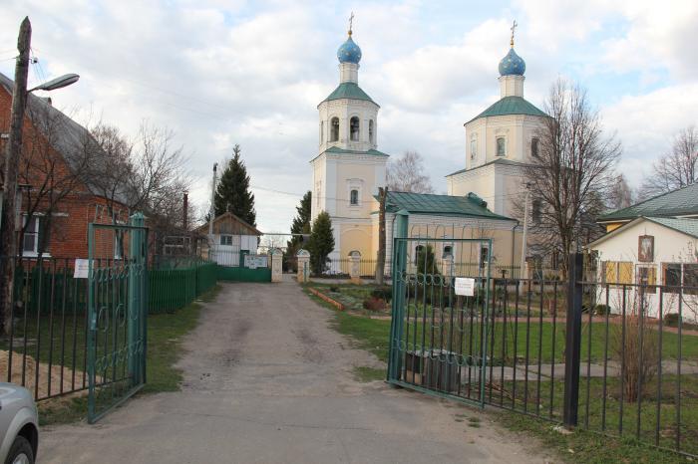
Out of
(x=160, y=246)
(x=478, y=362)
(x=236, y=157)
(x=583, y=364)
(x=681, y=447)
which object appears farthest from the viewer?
(x=236, y=157)

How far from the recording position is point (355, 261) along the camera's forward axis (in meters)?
38.7

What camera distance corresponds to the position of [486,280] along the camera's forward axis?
6.96 m

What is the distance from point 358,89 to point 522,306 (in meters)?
30.0

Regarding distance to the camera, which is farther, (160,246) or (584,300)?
(160,246)

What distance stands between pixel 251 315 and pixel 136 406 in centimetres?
1167

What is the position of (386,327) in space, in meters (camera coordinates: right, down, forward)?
(1.10, 2.79, 17.02)

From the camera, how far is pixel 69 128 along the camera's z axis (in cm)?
2184

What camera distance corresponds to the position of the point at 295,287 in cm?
3300

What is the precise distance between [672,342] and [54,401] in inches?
556

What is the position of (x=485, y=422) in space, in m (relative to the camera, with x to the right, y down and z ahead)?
(1.57, 2.20, 6.69)

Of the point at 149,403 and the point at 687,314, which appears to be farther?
the point at 687,314

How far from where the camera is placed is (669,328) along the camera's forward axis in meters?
17.2

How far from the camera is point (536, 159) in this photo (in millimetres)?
39562

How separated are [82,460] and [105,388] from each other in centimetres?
249

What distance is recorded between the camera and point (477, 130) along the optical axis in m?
53.1

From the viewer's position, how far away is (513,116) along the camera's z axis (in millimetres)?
50094

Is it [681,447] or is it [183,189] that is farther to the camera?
[183,189]

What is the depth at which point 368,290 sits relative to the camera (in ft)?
101

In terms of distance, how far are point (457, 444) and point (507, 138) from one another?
48.2 m

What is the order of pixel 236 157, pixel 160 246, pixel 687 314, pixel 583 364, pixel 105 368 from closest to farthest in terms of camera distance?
pixel 105 368
pixel 583 364
pixel 687 314
pixel 160 246
pixel 236 157

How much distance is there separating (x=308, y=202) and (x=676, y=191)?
151 feet

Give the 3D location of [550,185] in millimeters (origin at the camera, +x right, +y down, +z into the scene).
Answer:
(11887, -2729, 34156)
